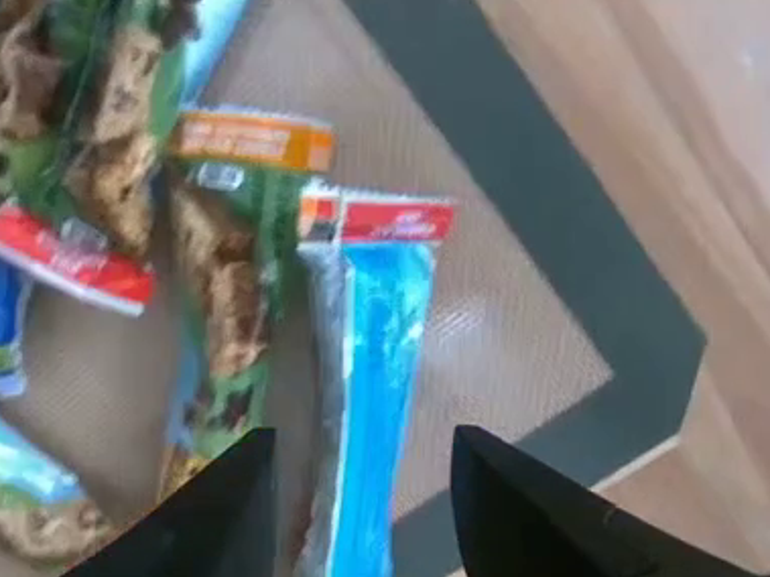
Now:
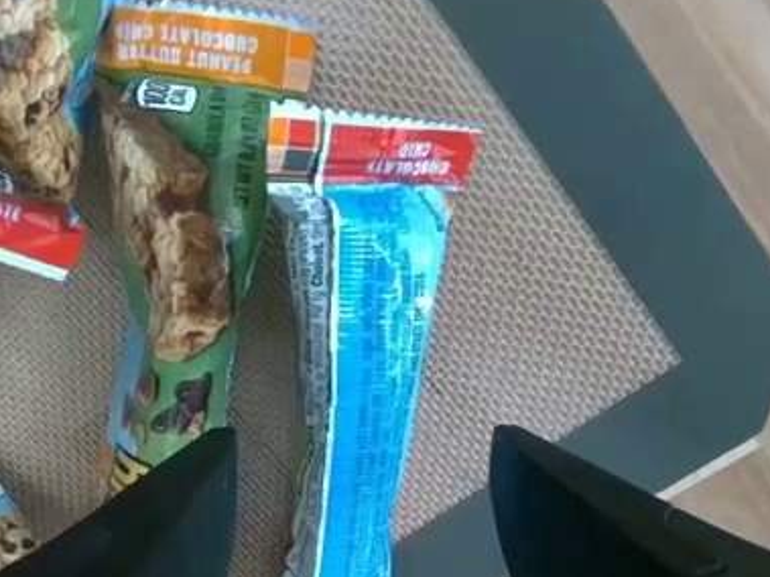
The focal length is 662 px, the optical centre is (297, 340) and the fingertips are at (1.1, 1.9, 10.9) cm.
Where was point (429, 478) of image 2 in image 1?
[420, 468]
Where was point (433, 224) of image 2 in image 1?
[422, 274]
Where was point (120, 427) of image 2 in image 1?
[181, 428]
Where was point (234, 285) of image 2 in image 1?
[271, 318]
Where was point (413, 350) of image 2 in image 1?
[407, 367]
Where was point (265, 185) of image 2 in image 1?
[296, 244]
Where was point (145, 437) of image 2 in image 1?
[201, 436]
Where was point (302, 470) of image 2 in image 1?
[319, 461]
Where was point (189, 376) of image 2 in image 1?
[237, 388]
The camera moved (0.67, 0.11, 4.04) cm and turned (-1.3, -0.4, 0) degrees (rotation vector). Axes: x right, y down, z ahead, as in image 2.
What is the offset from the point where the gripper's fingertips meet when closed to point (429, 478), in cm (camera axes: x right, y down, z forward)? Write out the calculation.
Same point in image 1: (420, 468)
Lens distortion: small
Corrected for the turn = (420, 468) rotated by (1.3, 0.4, 0) degrees = (424, 453)
Parallax in y = 453 − 478 = -25 px
Pixels from centre = 453 − 340 = 113 px
Depth = (focal length × move down − pixels from centre × move ahead) ÷ parallax = (662 × 0.11 − 113 × 4.04) ÷ (-25) = (72.82 − 456.52) ÷ (-25) = -383.7 ÷ (-25) = 15.3 cm
Right of the camera = (x − centre x) × depth ÷ focal length = (429 − 297) × 15.3 ÷ 662 = 3.1 cm
Down from the camera = (y − centre y) × depth ÷ focal length = (478 − 340) × 15.3 ÷ 662 = 3.2 cm
From the fingertips = (right, down, depth) − fingertips = (3.1, 3.2, 15.3) − (1.1, 1.9, 10.9) = (2.0, 1.3, 4.4) cm
Is that point where the fingertips would close? no
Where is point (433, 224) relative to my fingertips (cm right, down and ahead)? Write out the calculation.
Same point in image 1: (422, 274)
Lens distortion: small
Corrected for the turn = (422, 274) rotated by (1.3, 0.4, 0) degrees = (427, 259)
Parallax in y = 259 − 224 = 35 px
Pixels from centre = 259 − 340 = -81 px
Depth = (focal length × move down − pixels from centre × move ahead) ÷ parallax = (662 × 0.11 − (-81) × 4.04) ÷ 35 = (72.82 − (-327.24)) ÷ 35 = 400.06 ÷ 35 = 11.4 cm
Right of the camera = (x − centre x) × depth ÷ focal length = (433 − 297) × 11.4 ÷ 662 = 2.3 cm
Down from the camera = (y − centre y) × depth ÷ focal length = (224 − 340) × 11.4 ÷ 662 = -2.0 cm
From the fingertips = (right, down, depth) − fingertips = (2.3, -2.0, 11.4) − (1.1, 1.9, 10.9) = (1.2, -3.9, 0.5) cm
Is that point where the fingertips would close? no
